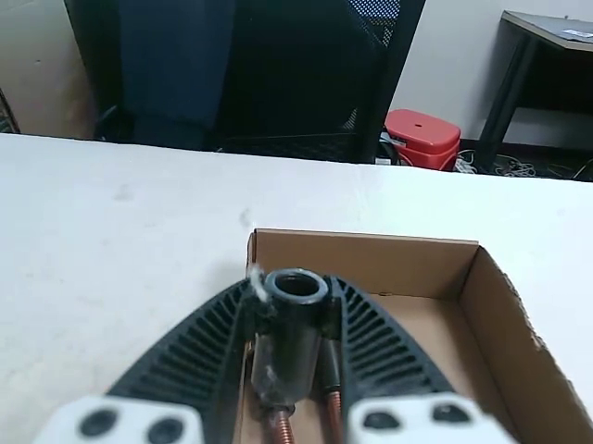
Checking: how far is the point at <517, 128> from my camera right now, in centimetres? Tell me briefly.

Approximately 190.1 centimetres.

Find the depth of the upright black sleeve at <293, 342>. Answer in centimetres. Tell me briefly.

About 12.0 centimetres from the camera.

For my depth test, please say which of the point at <385, 243> and the point at <285, 76> is the farther object. Tell me briefly.

It would be the point at <285, 76>.

I need the actual distance from the point at <574, 42> to the upright black sleeve at <293, 342>, not the on-screen one. Answer in centimetres. Tell me briefly.

They're about 165.0 centimetres apart.

